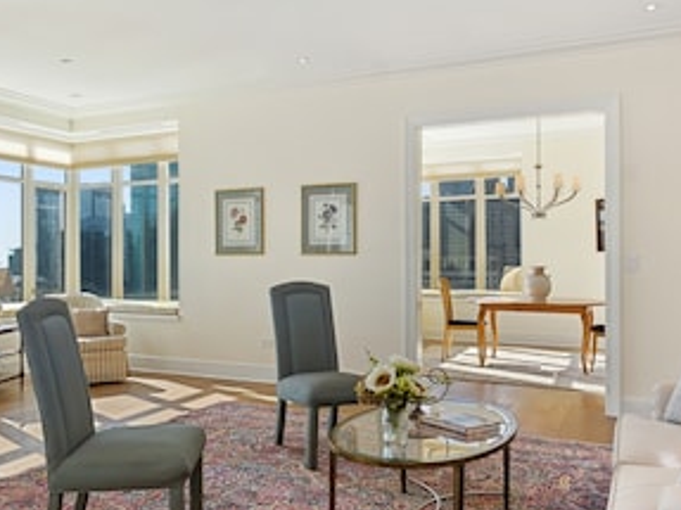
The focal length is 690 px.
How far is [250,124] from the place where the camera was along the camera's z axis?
662cm

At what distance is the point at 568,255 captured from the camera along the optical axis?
30.4 feet

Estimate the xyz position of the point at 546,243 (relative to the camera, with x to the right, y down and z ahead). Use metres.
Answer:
(2.67, -0.16, 9.42)

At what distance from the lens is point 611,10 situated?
470 centimetres

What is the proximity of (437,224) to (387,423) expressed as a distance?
7.23 meters

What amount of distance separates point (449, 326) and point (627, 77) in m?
4.01

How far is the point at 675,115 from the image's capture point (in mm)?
5227

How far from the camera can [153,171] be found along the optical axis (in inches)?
303

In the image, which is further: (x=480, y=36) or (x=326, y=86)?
(x=326, y=86)

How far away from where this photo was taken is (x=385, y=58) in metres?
5.67

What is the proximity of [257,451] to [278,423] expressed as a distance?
24 centimetres

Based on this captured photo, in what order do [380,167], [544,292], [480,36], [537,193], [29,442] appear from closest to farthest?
1. [29,442]
2. [480,36]
3. [380,167]
4. [544,292]
5. [537,193]

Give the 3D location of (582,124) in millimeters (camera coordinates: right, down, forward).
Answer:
(2936, -1613, 8840)

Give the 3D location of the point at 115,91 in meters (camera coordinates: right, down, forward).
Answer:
(-2.21, -1.59, 6.53)

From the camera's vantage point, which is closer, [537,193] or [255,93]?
[255,93]

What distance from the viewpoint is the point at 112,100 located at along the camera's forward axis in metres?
6.88

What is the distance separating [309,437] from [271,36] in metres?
2.90

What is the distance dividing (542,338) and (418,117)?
179 inches

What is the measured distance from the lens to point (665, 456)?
9.45ft

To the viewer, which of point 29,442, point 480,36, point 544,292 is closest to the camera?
point 29,442

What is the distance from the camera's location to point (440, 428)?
10.5 feet

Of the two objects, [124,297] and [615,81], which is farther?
[124,297]

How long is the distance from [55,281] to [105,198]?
3.71 feet
